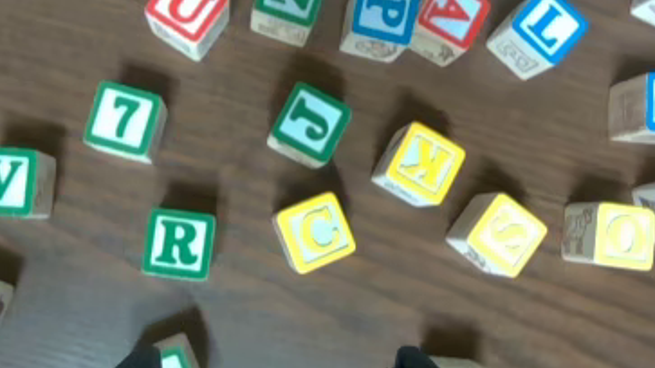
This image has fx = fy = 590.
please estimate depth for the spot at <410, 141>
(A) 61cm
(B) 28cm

(B)

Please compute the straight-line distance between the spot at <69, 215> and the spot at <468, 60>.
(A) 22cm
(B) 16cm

(A)

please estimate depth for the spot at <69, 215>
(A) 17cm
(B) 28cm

(B)

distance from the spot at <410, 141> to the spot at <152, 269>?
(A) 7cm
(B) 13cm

(B)

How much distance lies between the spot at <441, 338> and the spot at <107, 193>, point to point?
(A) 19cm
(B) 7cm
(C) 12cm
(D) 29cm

(A)

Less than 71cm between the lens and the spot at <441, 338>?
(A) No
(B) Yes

(B)

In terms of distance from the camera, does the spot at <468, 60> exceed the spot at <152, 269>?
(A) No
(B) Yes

(B)

